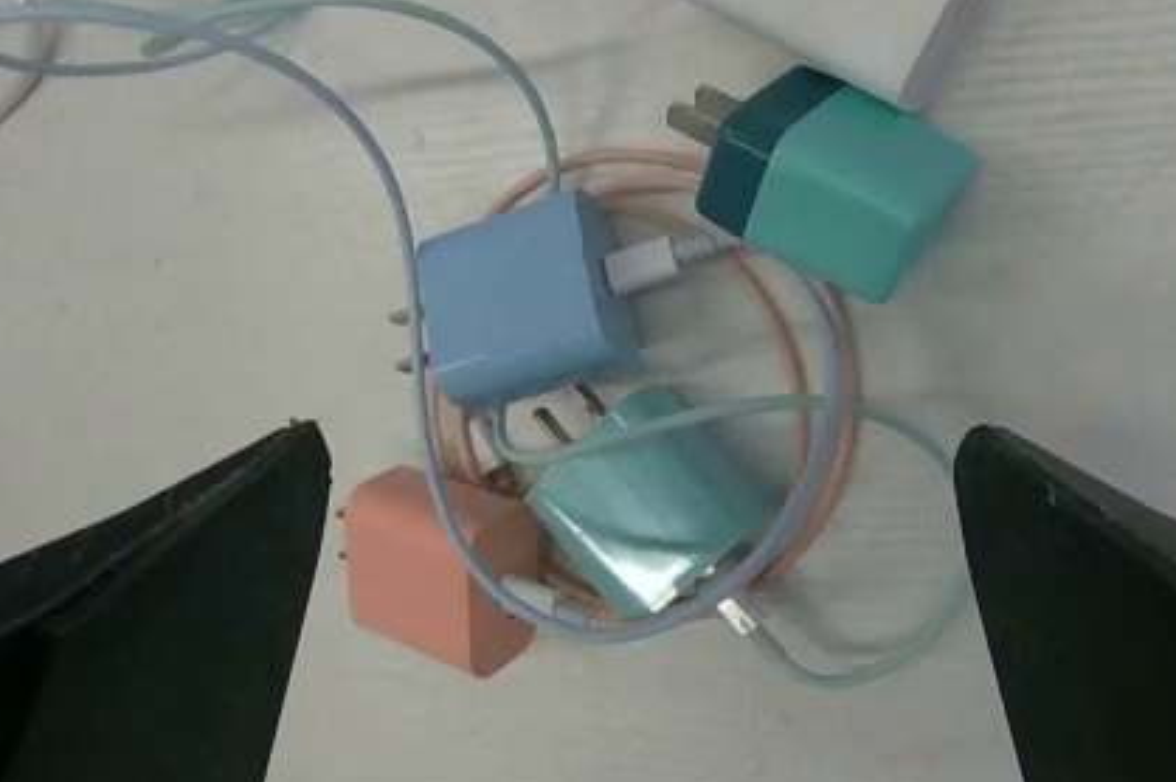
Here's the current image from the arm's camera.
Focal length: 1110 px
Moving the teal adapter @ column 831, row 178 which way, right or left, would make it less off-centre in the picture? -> left
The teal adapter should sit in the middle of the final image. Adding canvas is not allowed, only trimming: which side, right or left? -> left
